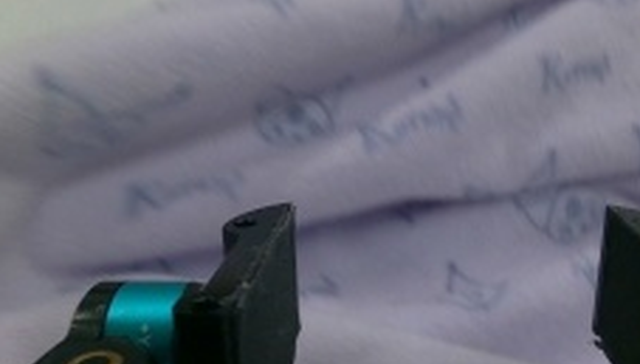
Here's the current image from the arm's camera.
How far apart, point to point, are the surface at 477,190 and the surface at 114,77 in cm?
They're about 9.1 centimeters apart.
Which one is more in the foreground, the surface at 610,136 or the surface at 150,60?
It's the surface at 150,60.
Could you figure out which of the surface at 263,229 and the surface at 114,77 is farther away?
The surface at 114,77, it's more distant.
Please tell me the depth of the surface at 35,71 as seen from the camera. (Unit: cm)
Somewhere near 13.6 centimeters.
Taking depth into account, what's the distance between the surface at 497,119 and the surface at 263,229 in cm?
approx 9.0 centimeters
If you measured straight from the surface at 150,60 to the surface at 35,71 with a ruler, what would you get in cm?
About 2.3 centimeters apart.
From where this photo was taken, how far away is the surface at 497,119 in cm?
16.0 centimeters, roughly.
